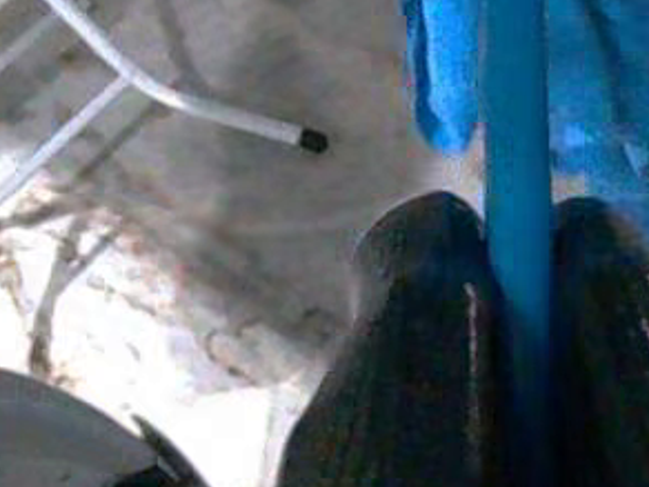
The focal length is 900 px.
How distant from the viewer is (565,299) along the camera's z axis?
74 millimetres

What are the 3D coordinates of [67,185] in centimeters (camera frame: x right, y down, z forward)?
(-33.9, -7.8, 125.7)

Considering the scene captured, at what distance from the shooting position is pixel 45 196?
4.135 ft

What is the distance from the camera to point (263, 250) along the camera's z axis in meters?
1.066

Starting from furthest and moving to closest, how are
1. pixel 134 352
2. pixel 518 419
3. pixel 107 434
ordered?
pixel 134 352
pixel 107 434
pixel 518 419

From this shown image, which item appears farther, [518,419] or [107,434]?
[107,434]

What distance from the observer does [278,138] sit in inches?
44.08

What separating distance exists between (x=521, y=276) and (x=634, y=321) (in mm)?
11

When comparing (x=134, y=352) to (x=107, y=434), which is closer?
(x=107, y=434)

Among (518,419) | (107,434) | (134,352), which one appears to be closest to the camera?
(518,419)

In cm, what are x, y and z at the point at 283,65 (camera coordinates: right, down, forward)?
(-5.3, -24.0, 123.1)

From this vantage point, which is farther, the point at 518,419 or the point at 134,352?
the point at 134,352

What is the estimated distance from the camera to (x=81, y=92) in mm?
1358

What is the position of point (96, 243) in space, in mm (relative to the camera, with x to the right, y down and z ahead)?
(-282, 0, 1177)

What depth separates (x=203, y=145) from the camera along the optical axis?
1.200 metres

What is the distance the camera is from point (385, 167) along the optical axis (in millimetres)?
1065

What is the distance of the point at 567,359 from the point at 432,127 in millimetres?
82

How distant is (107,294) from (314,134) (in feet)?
1.027

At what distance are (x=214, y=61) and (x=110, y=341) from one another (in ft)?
1.417

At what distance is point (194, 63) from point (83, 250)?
31.3 centimetres

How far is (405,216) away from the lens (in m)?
0.082

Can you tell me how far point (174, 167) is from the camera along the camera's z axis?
1199 millimetres
